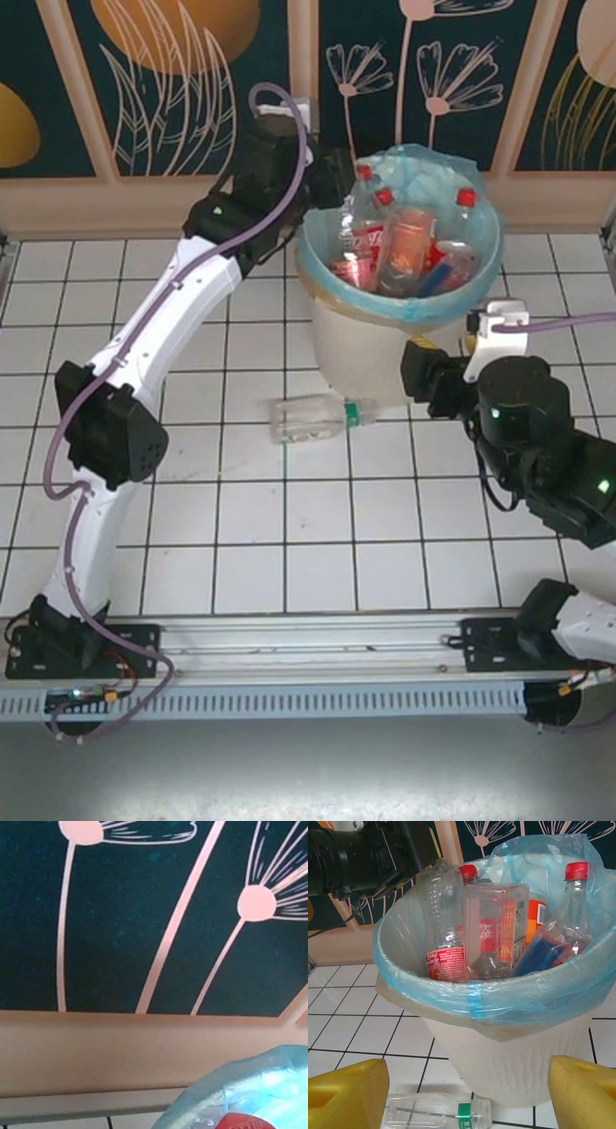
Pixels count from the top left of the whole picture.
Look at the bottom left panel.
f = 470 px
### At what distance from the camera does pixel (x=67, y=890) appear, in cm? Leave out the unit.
30.7

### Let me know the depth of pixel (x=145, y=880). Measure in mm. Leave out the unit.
317

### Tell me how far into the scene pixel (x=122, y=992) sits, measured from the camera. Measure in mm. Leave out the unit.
395

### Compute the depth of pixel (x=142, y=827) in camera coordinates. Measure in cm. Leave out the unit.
28.8

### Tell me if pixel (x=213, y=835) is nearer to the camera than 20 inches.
yes

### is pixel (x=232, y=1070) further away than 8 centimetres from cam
yes

